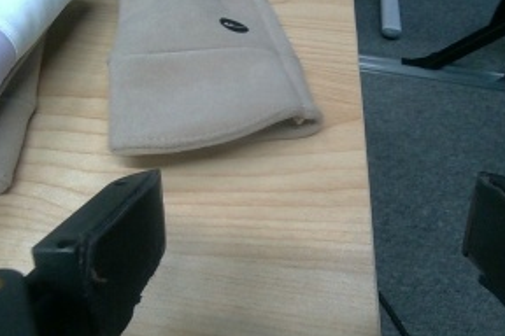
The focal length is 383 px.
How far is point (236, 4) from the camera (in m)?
0.21
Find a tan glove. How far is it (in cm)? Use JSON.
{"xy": [199, 71], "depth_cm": 15.9}
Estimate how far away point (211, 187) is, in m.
0.14
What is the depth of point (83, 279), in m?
0.06
